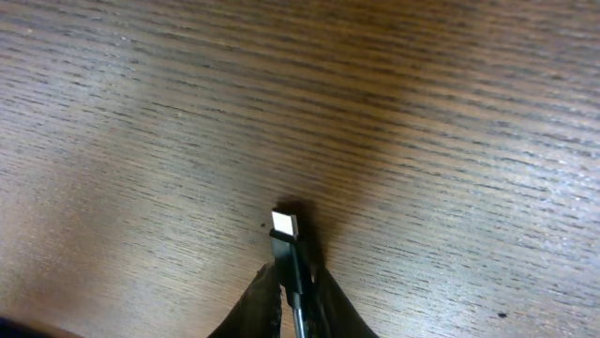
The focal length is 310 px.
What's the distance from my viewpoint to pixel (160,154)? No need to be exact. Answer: Approximately 3 inches
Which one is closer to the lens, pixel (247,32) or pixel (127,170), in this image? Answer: Pixel (247,32)
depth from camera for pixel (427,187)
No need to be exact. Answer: Approximately 3 inches
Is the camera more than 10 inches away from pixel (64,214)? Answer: No
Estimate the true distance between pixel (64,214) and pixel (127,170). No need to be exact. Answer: Approximately 2 inches
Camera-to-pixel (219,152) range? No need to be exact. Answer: Approximately 3 inches
